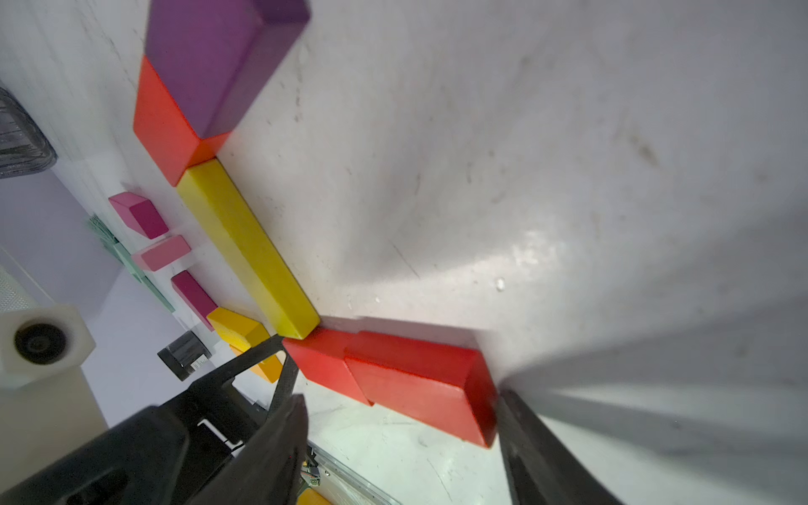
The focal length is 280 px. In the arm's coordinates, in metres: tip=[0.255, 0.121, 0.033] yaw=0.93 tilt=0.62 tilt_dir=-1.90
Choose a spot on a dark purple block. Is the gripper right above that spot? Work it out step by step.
Dark purple block: pixel (217, 44)
Going straight down, the gripper lands at: (413, 389)
Gap right in the image: about -0.059 m
Gap up in the image: about 0.093 m
Image right, in the arm's axes = (cos(yaw), sin(yaw)) = (cos(0.93), sin(0.93)) = (0.598, 0.802)
Image up, in the arm's axes = (-sin(yaw), cos(yaw)) = (-0.802, 0.598)
Move = gap right * image right + gap up * image up = -0.059 * (0.598, 0.802) + 0.093 * (-0.802, 0.598) = (-0.110, 0.008) m
New position = tip + move = (0.255, 0.121) + (-0.110, 0.008) = (0.145, 0.129) m
Distance to move = sqrt((-0.110)^2 + 0.008^2) = 0.110 m
Lined up (within 0.02 m)? 0.110 >= 0.02, so no
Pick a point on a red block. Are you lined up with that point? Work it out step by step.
Red block: pixel (430, 381)
Going straight down, the gripper lands at: (413, 389)
Gap right in the image: about 0.006 m
Gap up in the image: about 0.011 m
Image right, in the arm's axes = (cos(yaw), sin(yaw)) = (cos(0.93), sin(0.93)) = (0.598, 0.802)
Image up, in the arm's axes = (-sin(yaw), cos(yaw)) = (-0.802, 0.598)
Move = gap right * image right + gap up * image up = 0.006 * (0.598, 0.802) + 0.011 * (-0.802, 0.598) = (-0.005, 0.011) m
New position = tip + move = (0.255, 0.121) + (-0.005, 0.011) = (0.250, 0.132) m
Distance to move = sqrt((-0.005)^2 + 0.011^2) = 0.012 m
Lined up (within 0.02 m)? 0.012 < 0.02, so yes
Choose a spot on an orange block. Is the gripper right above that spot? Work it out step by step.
Orange block: pixel (178, 150)
Going straight down, the gripper lands at: (413, 389)
Gap right in the image: about -0.112 m
Gap up in the image: about 0.059 m
Image right, in the arm's axes = (cos(yaw), sin(yaw)) = (cos(0.93), sin(0.93)) = (0.598, 0.802)
Image up, in the arm's axes = (-sin(yaw), cos(yaw)) = (-0.802, 0.598)
Move = gap right * image right + gap up * image up = -0.112 * (0.598, 0.802) + 0.059 * (-0.802, 0.598) = (-0.114, -0.055) m
New position = tip + move = (0.255, 0.121) + (-0.114, -0.055) = (0.141, 0.066) m
Distance to move = sqrt((-0.114)^2 + (-0.055)^2) = 0.127 m
Lined up (within 0.02 m)? 0.127 >= 0.02, so no
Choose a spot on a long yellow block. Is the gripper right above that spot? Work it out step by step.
Long yellow block: pixel (205, 188)
Going straight down, the gripper lands at: (413, 389)
Gap right in the image: about -0.109 m
Gap up in the image: about 0.042 m
Image right, in the arm's axes = (cos(yaw), sin(yaw)) = (cos(0.93), sin(0.93)) = (0.598, 0.802)
Image up, in the arm's axes = (-sin(yaw), cos(yaw)) = (-0.802, 0.598)
Move = gap right * image right + gap up * image up = -0.109 * (0.598, 0.802) + 0.042 * (-0.802, 0.598) = (-0.099, -0.062) m
New position = tip + move = (0.255, 0.121) + (-0.099, -0.062) = (0.156, 0.059) m
Distance to move = sqrt((-0.099)^2 + (-0.062)^2) = 0.117 m
Lined up (within 0.02 m)? 0.117 >= 0.02, so no
